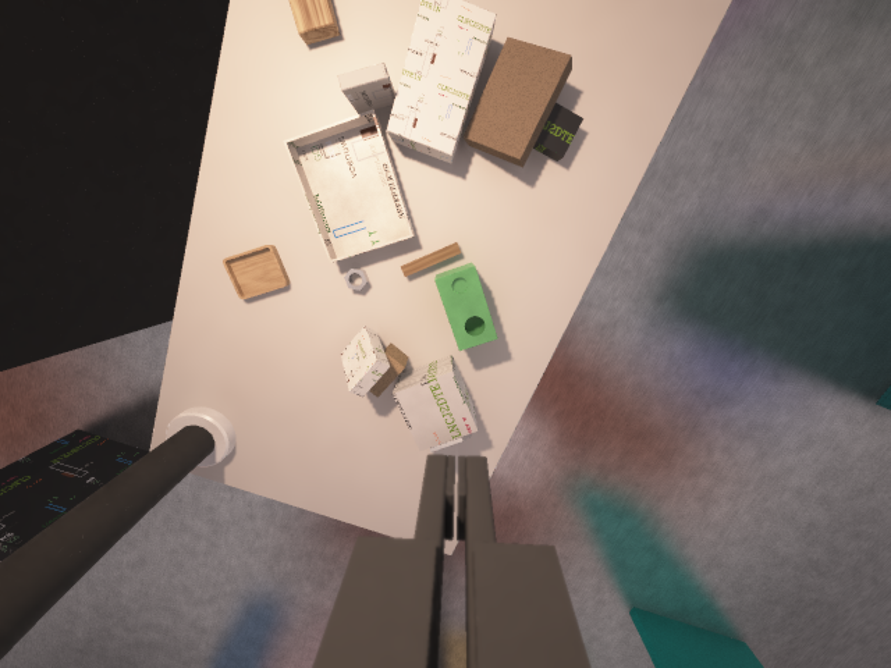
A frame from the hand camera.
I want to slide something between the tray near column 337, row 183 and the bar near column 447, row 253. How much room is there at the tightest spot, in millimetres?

26

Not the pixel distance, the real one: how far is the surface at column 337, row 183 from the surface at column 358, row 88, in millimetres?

107

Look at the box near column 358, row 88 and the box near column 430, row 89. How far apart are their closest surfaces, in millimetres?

6

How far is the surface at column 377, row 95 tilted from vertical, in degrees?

0

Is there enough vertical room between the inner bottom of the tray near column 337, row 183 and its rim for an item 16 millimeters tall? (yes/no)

Yes

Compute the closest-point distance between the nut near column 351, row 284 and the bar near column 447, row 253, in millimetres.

47

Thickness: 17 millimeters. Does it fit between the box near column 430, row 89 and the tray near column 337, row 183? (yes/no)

No

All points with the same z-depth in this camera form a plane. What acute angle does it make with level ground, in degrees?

16

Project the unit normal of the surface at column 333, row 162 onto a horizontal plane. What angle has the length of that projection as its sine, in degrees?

0

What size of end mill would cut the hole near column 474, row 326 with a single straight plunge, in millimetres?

24

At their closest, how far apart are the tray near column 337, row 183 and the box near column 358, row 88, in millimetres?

9

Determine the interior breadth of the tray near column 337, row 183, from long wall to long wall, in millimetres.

101

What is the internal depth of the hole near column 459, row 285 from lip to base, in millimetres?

5

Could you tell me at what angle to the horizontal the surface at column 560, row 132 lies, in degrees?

0

